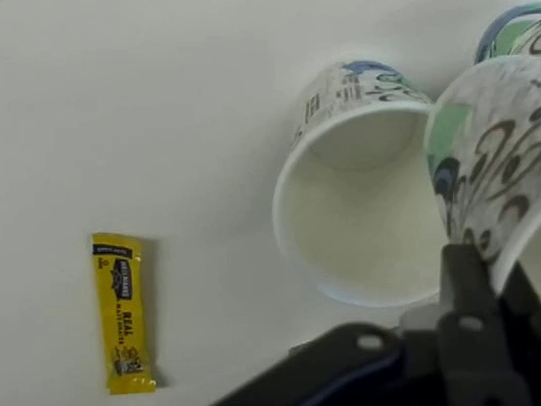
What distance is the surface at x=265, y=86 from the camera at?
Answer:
0.367 m
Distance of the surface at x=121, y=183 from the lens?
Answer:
0.392 m
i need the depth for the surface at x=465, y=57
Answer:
0.360 m
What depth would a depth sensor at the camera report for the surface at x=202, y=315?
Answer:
0.433 m
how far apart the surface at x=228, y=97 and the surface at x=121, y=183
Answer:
0.075 m
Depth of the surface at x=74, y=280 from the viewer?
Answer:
0.420 m
